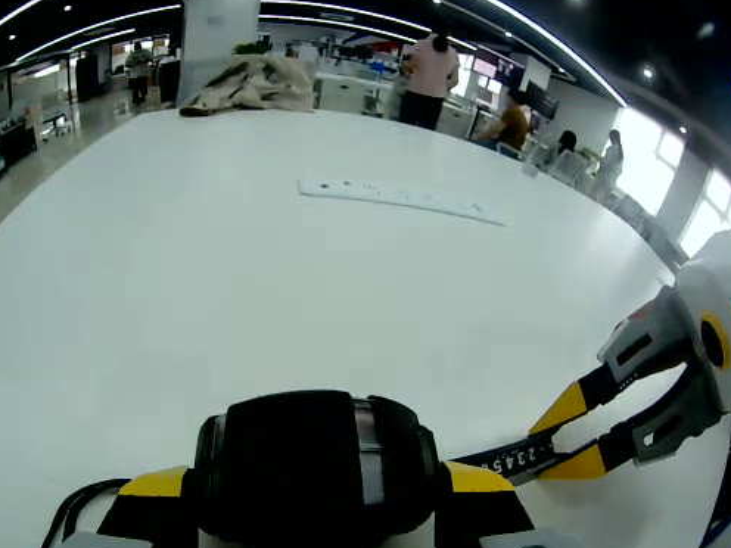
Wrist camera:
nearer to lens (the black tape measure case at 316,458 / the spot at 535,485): the black tape measure case at 316,458
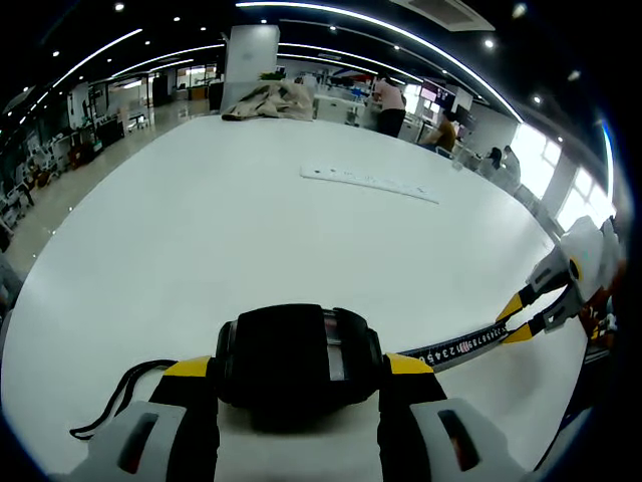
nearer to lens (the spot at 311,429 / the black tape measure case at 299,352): the black tape measure case at 299,352
